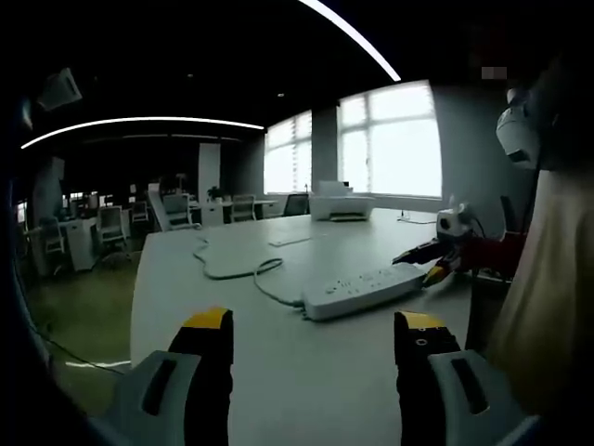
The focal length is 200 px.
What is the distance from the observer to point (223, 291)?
0.324 m

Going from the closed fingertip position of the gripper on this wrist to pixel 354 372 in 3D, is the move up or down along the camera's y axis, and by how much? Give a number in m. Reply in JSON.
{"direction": "down", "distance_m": 0.101}

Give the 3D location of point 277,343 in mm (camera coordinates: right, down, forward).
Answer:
(-39, 144, 202)

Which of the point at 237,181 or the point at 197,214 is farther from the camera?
the point at 237,181

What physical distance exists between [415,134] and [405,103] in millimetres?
510

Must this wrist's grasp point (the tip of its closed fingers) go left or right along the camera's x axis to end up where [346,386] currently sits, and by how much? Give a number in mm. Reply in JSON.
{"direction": "right", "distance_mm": 37}

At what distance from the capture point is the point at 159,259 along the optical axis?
0.441m

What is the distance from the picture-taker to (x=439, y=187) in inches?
84.86

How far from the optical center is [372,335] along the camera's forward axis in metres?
0.210

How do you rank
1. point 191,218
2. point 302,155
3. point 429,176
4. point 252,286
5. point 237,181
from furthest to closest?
point 237,181 > point 302,155 > point 191,218 > point 429,176 > point 252,286

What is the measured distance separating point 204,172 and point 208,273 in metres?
5.658

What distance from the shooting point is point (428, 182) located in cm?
226.5

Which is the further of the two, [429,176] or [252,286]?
[429,176]

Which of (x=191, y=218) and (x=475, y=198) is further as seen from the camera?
(x=191, y=218)

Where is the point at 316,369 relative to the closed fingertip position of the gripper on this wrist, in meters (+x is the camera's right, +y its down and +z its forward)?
(0.009, 0.100, 0.037)

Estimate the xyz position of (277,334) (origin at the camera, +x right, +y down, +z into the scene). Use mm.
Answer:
(-41, 142, 218)

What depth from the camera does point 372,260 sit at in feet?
1.648

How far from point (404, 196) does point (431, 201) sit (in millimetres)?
414

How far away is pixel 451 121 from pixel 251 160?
4976 millimetres

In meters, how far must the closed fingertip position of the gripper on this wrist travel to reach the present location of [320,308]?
0.136

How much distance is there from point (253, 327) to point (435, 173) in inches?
107.26

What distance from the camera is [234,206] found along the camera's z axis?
3.159 metres

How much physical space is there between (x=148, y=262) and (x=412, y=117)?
307.6 centimetres

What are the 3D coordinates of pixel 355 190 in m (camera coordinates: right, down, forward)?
(0.758, -0.552, 3.125)

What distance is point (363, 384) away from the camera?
135mm

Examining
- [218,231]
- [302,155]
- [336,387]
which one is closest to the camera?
[336,387]

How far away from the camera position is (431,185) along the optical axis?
224.0 centimetres
